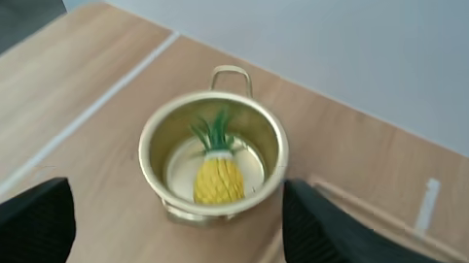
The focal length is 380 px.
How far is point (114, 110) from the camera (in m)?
0.55
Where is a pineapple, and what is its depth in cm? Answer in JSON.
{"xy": [219, 183], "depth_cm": 39.9}
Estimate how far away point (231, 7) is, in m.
0.55
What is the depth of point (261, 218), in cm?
43.4
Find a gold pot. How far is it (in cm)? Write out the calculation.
Pixel: (169, 147)
Edges: (153, 189), (271, 113)
Span in pixels = sqrt((271 - 153)**2 + (189 - 113)**2) = 140 px
Real span ~ 16.0 cm
Distance = focal length * real span / span in pixels = 380 * 16.0 / 140 = 43.4 cm
